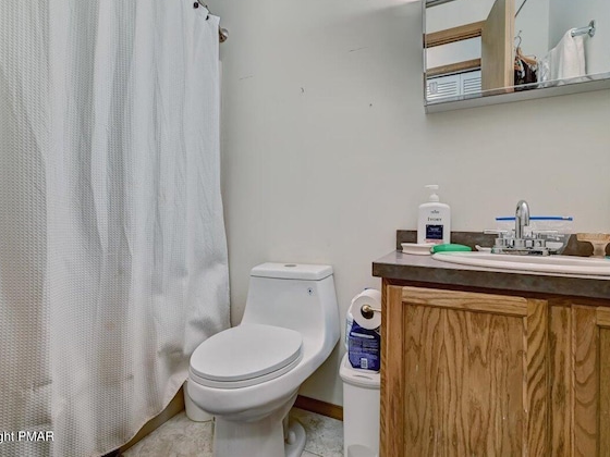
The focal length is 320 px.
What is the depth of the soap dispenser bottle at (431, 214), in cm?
115.8
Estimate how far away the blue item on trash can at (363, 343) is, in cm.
109.7
